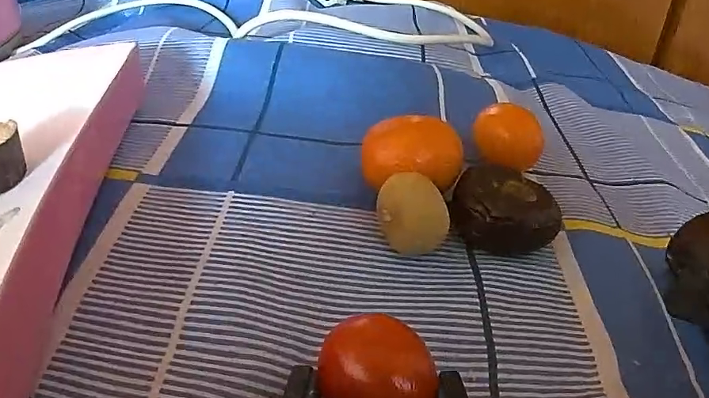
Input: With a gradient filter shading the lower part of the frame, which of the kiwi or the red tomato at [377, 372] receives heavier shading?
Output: The red tomato
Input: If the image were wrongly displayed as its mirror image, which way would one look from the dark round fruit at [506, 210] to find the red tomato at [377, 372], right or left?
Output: Right
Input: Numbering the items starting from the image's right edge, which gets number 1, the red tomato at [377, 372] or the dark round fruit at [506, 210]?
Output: The dark round fruit
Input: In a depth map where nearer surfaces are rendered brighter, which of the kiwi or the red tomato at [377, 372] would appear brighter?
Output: The red tomato
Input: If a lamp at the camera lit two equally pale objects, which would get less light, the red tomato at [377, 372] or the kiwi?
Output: The kiwi
